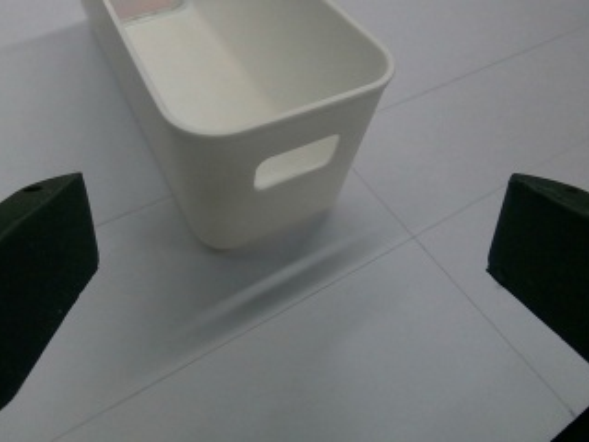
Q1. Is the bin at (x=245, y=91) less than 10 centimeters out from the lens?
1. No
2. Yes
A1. 1

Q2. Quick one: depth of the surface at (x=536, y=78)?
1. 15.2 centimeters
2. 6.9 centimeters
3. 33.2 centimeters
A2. 3

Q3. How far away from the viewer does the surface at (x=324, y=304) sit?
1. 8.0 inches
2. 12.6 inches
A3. 1

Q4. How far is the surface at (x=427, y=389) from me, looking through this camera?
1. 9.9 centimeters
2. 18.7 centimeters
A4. 2

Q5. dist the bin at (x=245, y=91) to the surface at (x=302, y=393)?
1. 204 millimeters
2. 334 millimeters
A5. 1

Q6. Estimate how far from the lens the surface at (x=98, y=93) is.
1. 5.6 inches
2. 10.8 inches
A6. 2

